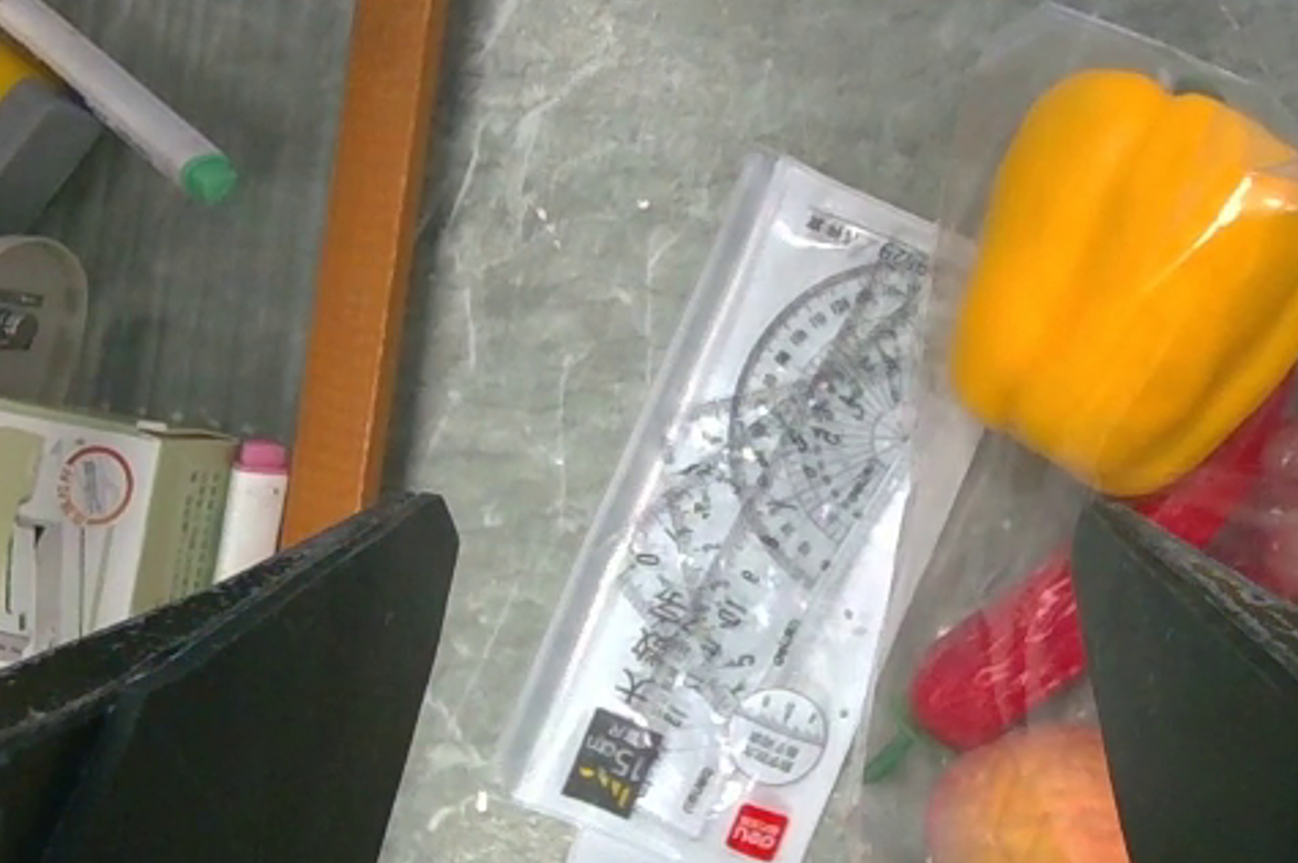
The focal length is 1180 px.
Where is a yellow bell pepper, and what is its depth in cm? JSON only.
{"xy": [1160, 249], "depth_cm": 22.7}
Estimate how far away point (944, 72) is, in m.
0.30
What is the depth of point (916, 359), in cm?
29.8
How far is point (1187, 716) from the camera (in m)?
0.11
